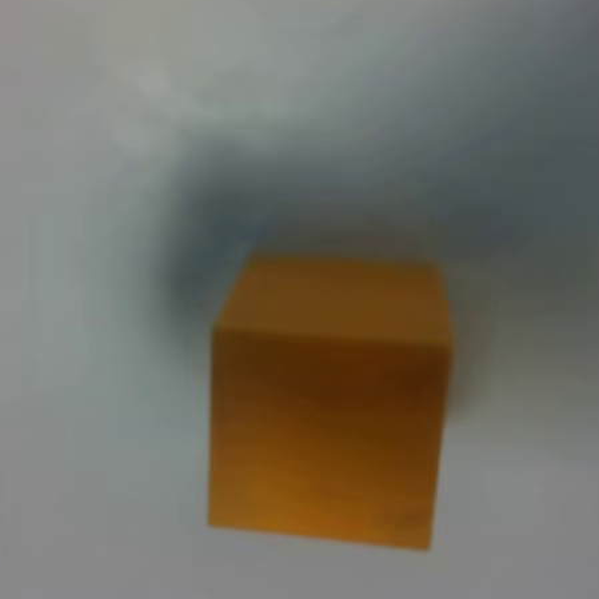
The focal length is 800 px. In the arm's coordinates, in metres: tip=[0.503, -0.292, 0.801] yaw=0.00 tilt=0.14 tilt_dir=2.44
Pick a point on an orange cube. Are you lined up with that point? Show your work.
Orange cube: pixel (331, 400)
Going straight down, the gripper lands at: (313, 427)
Gap right in the picture ≈ 0.003 m
Gap up in the picture ≈ 0.005 m
Picture right, in the arm's axes = (cos(yaw), sin(yaw)) = (cos(0.00), sin(0.00)) = (1.000, 0.000)
Picture up, in the arm's axes = (-sin(yaw), cos(yaw)) = (0.000, 1.000)
Move = gap right * picture right + gap up * picture up = 0.003 * (1.000, 0.000) + 0.005 * (0.000, 1.000) = (0.003, 0.005) m
Goal = tip + move = (0.503, -0.292) + (0.003, 0.005) = (0.506, -0.287) m
Distance to move = sqrt(0.003^2 + 0.005^2) = 0.006 m
Lined up (within 0.02 m)? 0.006 < 0.02, so yes
